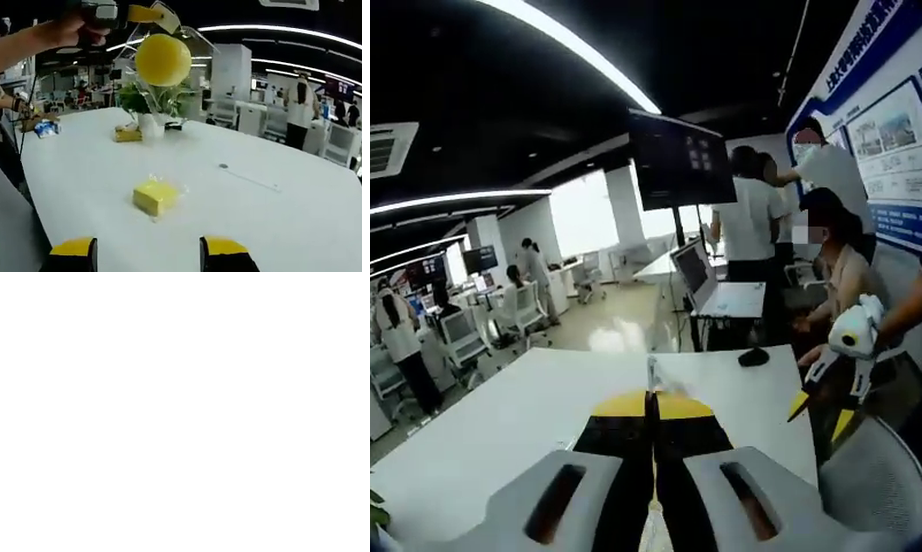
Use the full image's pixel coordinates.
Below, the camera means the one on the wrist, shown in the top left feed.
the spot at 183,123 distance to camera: 125.6 cm
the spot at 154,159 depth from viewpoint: 69.5 cm
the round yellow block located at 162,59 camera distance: 22.8 cm
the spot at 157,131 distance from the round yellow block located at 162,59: 74.0 cm
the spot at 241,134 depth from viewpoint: 117.9 cm
